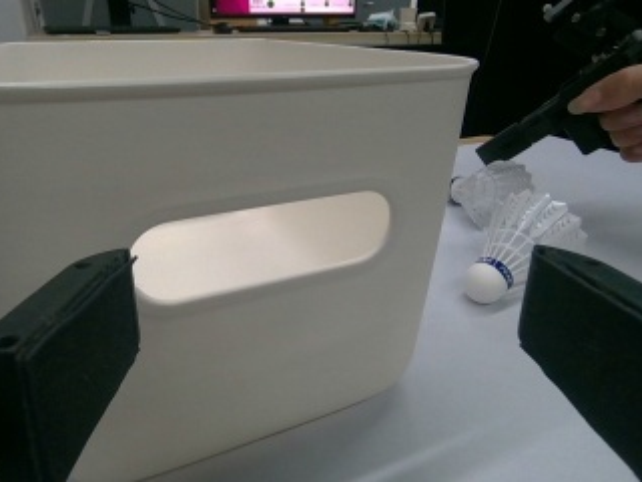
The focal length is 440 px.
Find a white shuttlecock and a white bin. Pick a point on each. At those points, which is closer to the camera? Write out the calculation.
White shuttlecock: pixel (532, 221), depth ≈ 28.1 cm
White bin: pixel (95, 143), depth ≈ 10.4 cm
Comparison: 10.4 < 28.1
Closer to the camera: white bin
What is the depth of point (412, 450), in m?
0.18
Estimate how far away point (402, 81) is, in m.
0.13
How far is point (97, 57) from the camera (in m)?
0.31
